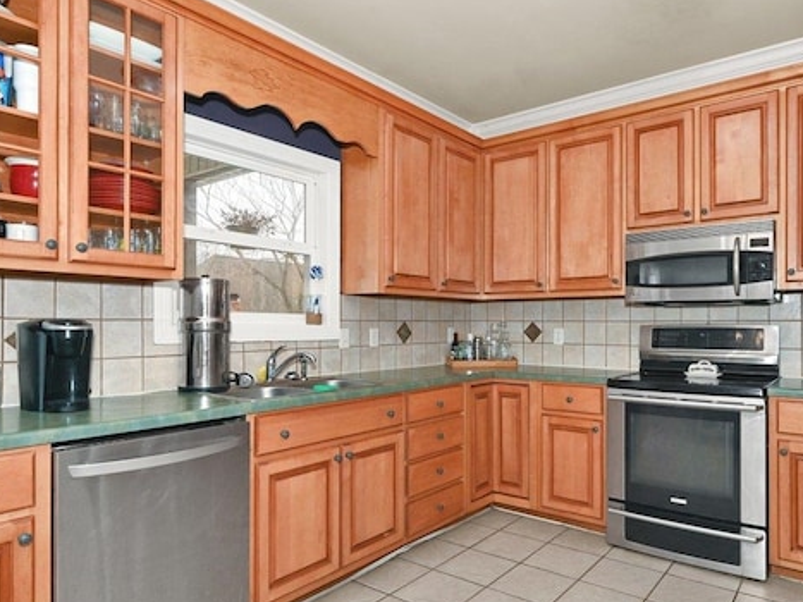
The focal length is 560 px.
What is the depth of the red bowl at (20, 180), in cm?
178.0
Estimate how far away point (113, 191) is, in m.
1.97
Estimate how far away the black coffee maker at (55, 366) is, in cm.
183.5
